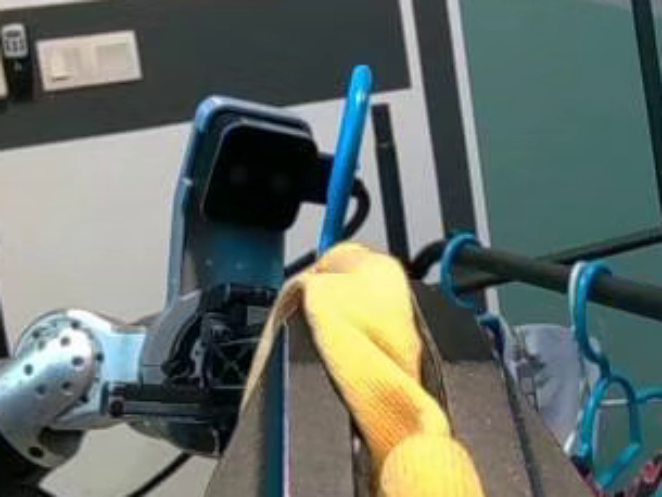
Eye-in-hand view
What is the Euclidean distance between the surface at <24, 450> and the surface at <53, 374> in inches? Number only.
1.7
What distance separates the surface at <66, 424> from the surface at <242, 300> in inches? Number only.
5.1
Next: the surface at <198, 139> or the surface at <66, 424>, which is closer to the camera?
surface at <198, 139>
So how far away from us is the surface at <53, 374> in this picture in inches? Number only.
14.8
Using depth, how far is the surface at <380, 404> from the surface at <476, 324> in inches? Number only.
0.8
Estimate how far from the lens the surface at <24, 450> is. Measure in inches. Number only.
15.4
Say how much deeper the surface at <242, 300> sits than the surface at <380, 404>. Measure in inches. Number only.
9.2
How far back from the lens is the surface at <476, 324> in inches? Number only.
3.6
